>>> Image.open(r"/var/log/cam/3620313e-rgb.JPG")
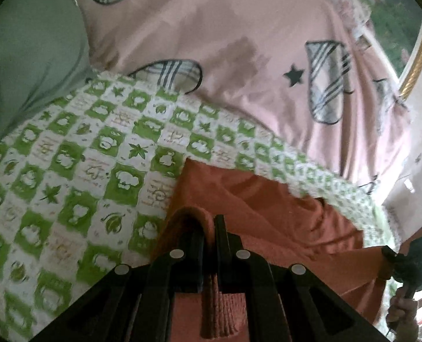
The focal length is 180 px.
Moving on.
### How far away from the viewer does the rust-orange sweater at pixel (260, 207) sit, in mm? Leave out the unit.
235

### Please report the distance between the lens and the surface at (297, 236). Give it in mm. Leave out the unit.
245

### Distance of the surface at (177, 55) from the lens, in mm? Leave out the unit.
261

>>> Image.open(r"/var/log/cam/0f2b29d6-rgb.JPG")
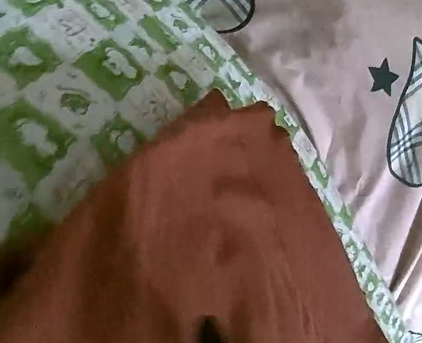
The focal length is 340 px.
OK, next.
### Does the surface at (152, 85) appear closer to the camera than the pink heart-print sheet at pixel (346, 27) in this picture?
Yes

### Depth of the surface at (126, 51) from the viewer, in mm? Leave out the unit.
231

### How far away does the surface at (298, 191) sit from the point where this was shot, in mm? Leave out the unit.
258

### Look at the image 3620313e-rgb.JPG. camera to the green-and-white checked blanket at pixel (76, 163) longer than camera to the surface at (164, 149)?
No

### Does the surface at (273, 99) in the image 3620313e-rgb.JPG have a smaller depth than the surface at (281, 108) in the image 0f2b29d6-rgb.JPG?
Yes

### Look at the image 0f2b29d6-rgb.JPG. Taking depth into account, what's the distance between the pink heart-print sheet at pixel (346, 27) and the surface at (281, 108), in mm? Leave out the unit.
133

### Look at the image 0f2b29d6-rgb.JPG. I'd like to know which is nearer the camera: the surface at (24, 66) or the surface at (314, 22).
surface at (24, 66)

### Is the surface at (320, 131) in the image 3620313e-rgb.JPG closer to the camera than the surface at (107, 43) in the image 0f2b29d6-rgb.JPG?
No

